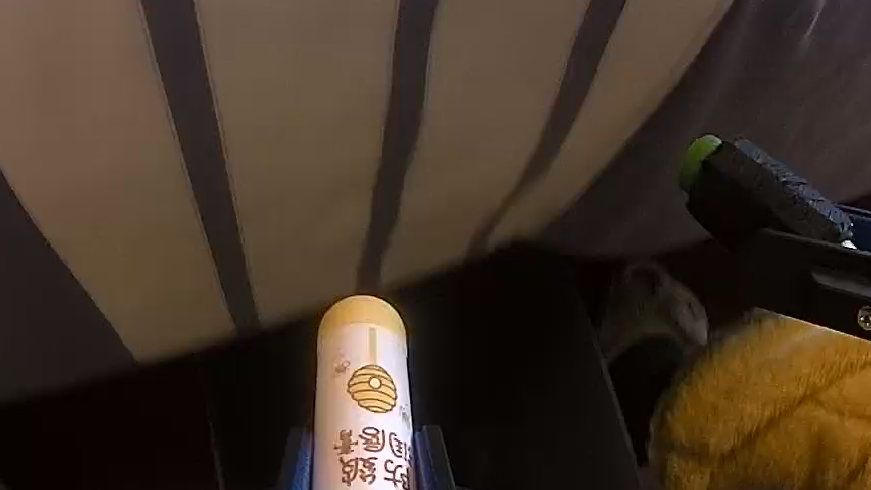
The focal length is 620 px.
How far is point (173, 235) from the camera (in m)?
0.17
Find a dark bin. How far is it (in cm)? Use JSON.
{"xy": [507, 369], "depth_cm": 29.5}
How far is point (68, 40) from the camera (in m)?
0.10
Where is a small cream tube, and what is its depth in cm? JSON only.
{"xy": [363, 429], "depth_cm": 11.2}
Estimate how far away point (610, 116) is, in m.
0.18
